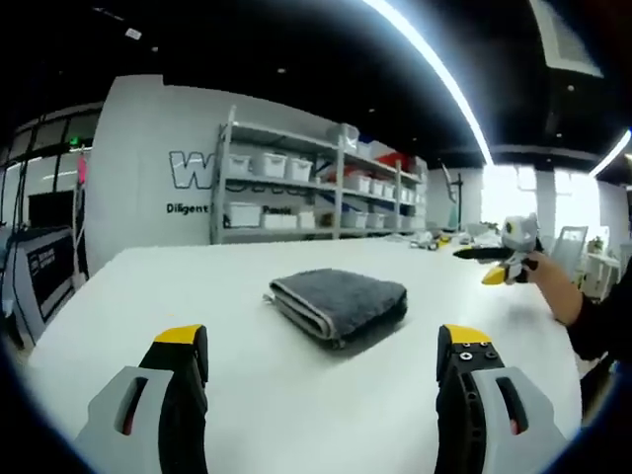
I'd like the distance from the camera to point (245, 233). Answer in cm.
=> 214cm
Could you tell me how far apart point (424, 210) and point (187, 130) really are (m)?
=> 5.20m
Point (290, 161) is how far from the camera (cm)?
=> 223cm
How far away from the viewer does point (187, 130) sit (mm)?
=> 1953mm
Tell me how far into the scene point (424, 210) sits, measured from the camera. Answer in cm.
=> 484cm
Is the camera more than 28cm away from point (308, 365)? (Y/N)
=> N
